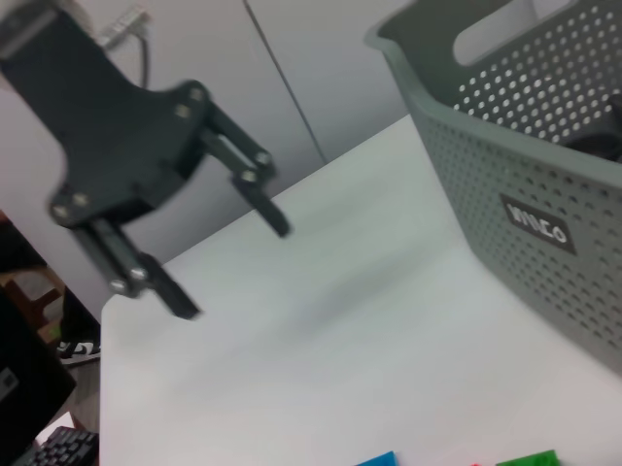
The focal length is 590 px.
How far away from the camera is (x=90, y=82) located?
312 mm

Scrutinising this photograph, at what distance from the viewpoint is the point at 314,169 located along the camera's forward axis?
31.70 inches

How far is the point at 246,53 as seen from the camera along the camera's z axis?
720mm

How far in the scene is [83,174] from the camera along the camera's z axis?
314 mm

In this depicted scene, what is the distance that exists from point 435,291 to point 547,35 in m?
0.224

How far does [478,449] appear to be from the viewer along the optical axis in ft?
1.107

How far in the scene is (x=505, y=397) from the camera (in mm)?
357

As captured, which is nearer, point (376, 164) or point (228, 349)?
point (228, 349)

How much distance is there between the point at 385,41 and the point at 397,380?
0.746ft

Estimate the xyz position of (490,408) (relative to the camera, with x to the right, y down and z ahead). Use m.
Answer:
(0.104, 0.103, 0.356)

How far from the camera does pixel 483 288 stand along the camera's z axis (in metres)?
0.442

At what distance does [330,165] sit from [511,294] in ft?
1.228

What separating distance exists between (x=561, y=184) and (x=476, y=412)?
0.158m

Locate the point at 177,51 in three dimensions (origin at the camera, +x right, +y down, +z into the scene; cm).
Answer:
(-16.4, -21.8, 69.8)

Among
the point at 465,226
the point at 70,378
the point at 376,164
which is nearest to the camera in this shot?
the point at 465,226

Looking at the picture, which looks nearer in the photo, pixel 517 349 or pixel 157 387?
pixel 517 349

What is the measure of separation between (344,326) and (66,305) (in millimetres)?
1936

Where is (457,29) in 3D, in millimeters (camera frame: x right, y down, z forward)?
(107, -158, 452)

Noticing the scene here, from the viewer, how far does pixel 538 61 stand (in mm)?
483

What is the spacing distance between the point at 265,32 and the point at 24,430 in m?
0.588

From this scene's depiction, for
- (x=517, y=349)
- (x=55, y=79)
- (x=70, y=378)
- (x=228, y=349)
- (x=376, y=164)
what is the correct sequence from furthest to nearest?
1. (x=70, y=378)
2. (x=376, y=164)
3. (x=228, y=349)
4. (x=517, y=349)
5. (x=55, y=79)

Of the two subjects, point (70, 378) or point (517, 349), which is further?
point (70, 378)

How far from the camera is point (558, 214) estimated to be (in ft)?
0.938
